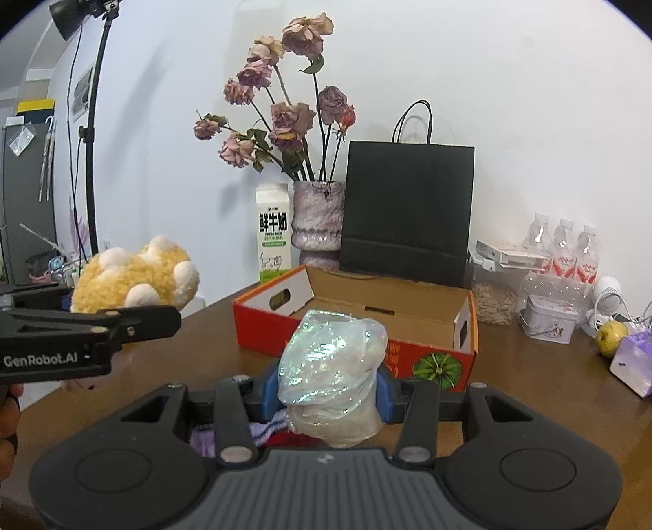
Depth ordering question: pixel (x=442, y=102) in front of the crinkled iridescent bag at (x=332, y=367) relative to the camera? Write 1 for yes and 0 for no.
0
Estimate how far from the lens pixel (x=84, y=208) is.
I'd say 130.5 cm.
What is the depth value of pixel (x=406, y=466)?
Around 5.4 cm.
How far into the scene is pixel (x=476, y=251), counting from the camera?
Depth: 56.9 cm.
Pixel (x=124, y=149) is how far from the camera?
It's roughly 101.7 cm from the lens.
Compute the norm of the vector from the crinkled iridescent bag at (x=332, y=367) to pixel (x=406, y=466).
Somewhere around 7.2 cm.
